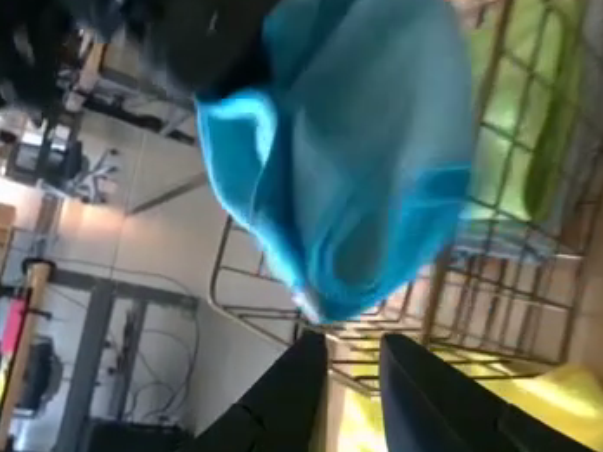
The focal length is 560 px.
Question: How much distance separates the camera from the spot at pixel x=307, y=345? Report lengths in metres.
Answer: The depth is 0.097 m.

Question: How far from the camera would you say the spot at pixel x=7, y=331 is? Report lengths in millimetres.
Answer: Somewhere near 2742 mm.

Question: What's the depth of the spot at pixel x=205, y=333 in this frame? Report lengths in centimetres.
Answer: It's 294.5 cm away.

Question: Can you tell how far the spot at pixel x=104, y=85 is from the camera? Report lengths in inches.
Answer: Somewhere near 152.3 in.

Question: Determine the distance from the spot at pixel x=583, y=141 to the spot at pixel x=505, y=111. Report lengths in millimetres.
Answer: roughly 41 mm

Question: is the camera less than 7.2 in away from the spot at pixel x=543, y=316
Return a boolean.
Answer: False

